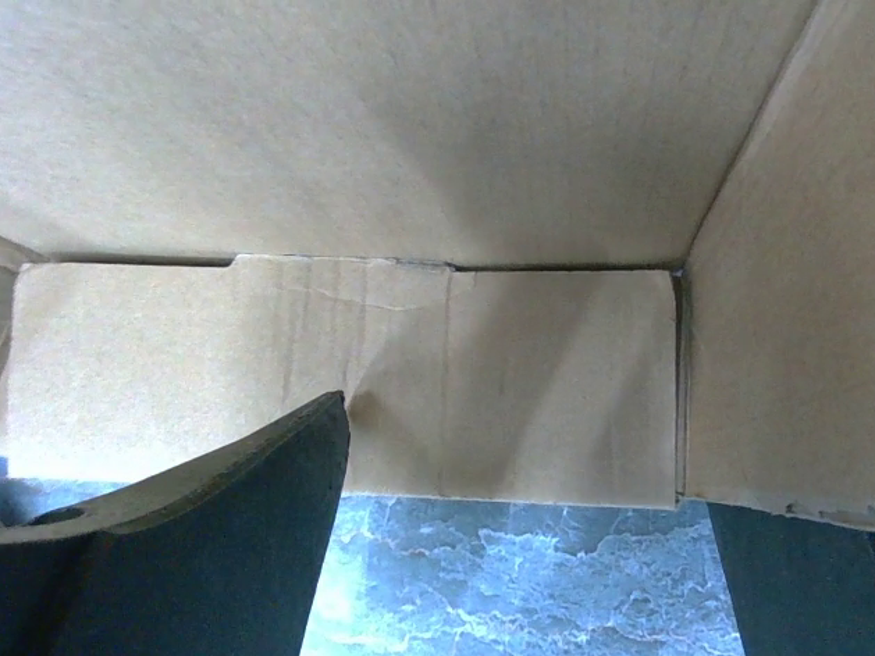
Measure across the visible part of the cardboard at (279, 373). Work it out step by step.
Actual size ~ 17.6 cm
Opposite edges: (10, 363), (675, 389)
Apparent size = sqrt((675 - 10)**2 + (389 - 363)**2) = 666 px
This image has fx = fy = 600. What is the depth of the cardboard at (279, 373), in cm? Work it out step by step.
Distance = focal length * actual size / apparent size = 600 * 17.6 / 666 = 15.9 cm
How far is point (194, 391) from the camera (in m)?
0.158
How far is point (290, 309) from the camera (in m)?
0.158
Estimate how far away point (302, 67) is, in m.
0.086
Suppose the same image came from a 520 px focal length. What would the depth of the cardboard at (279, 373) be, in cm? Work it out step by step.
Distance = focal length * actual size / apparent size = 520 * 17.6 / 666 = 13.7 cm
